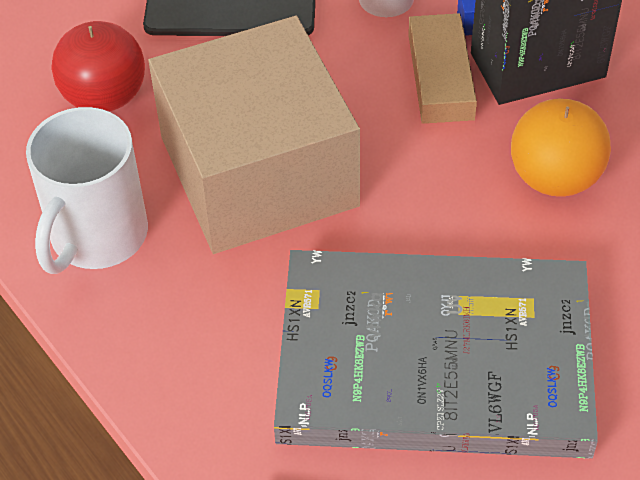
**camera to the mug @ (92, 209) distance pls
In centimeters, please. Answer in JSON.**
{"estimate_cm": 99.5}

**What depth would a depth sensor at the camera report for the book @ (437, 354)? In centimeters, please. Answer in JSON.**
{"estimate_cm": 97.0}

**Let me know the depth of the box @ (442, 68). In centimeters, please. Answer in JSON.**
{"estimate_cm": 113.5}

